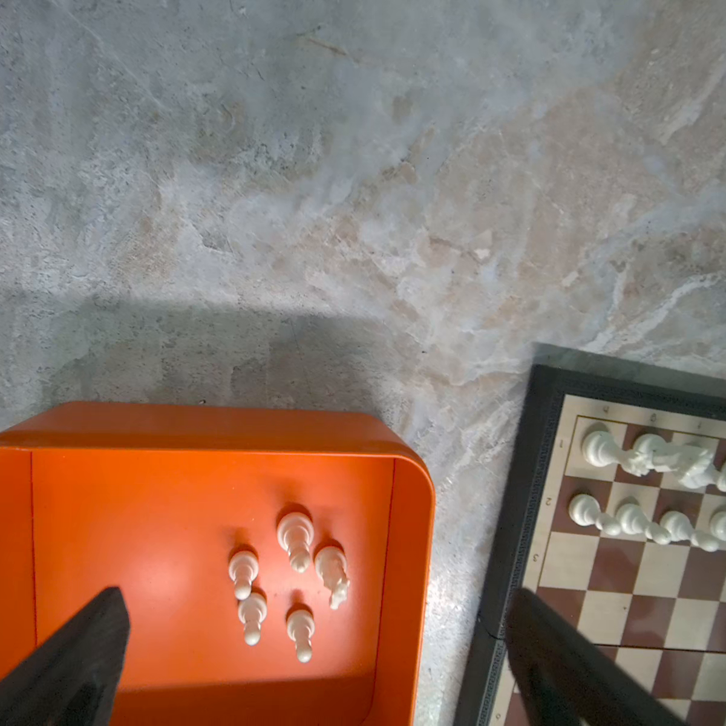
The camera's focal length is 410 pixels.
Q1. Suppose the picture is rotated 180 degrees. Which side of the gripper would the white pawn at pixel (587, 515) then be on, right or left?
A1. left

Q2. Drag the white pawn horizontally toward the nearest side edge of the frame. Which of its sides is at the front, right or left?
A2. right

